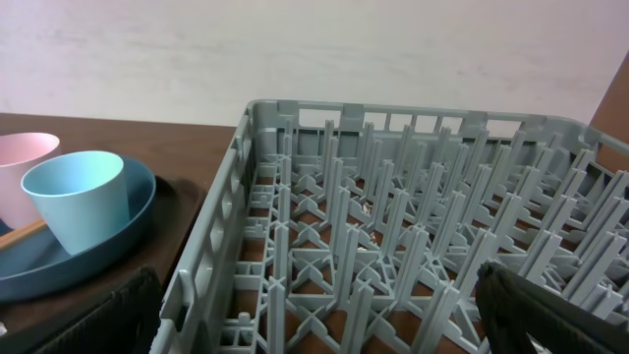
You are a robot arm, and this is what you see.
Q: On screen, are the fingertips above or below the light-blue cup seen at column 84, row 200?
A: Below
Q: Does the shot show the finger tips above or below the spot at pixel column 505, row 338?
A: Above
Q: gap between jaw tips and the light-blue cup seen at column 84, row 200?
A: Roughly 25.3 cm
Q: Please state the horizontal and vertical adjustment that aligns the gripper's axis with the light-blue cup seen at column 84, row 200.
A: 19.0 cm left, 5.6 cm down
